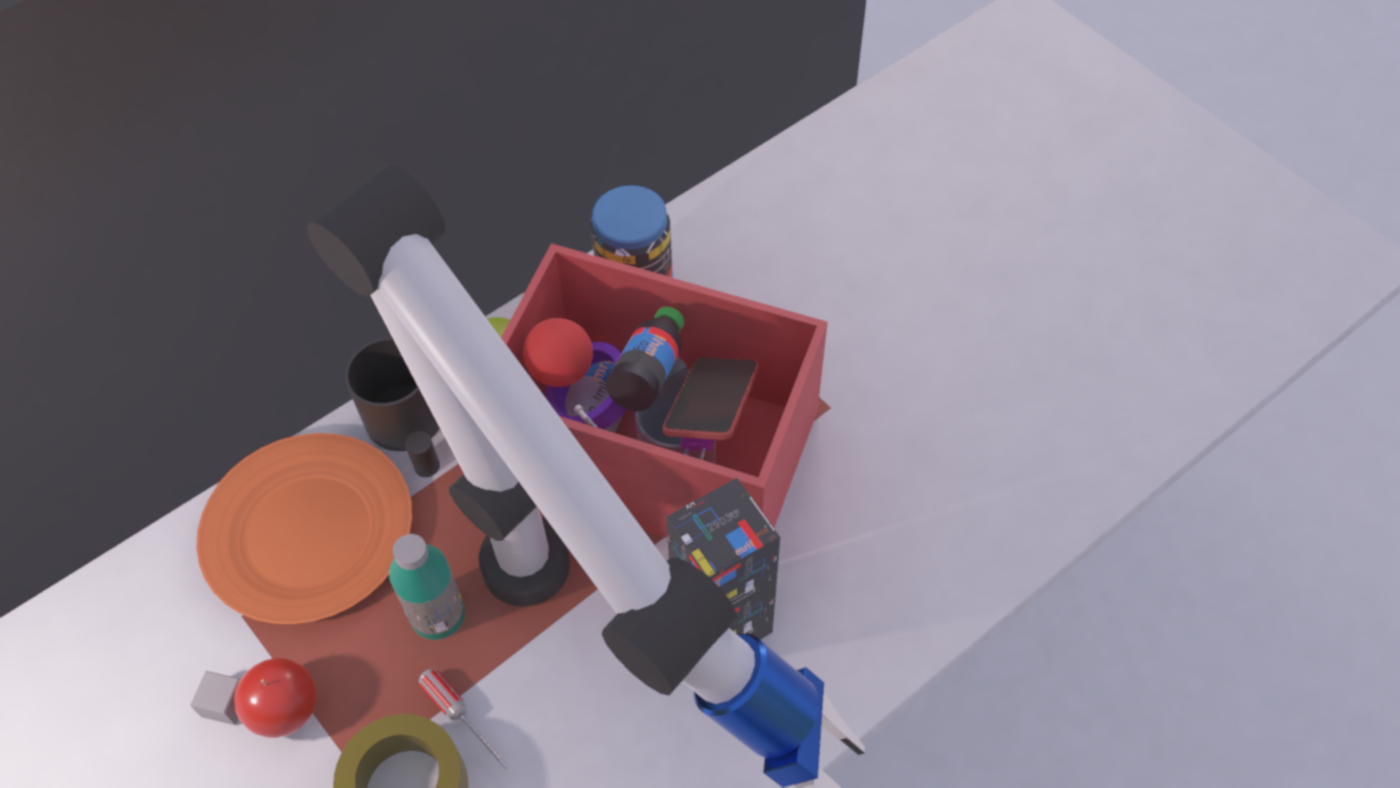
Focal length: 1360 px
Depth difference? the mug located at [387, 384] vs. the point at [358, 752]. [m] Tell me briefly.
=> The mug located at [387, 384] sits 0.26 m further back.
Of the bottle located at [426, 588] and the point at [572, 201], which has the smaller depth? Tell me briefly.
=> The bottle located at [426, 588] is nearer.
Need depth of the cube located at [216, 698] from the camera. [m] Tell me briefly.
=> Its depth is about 1.29 m.
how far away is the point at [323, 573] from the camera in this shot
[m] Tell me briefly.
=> It's roughly 1.39 m from the lens.
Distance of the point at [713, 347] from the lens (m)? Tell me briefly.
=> Its depth is about 1.45 m.
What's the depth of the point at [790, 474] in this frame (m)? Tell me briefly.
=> Its depth is about 1.42 m.
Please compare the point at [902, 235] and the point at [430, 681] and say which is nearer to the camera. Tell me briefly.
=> The point at [430, 681] sits closer.
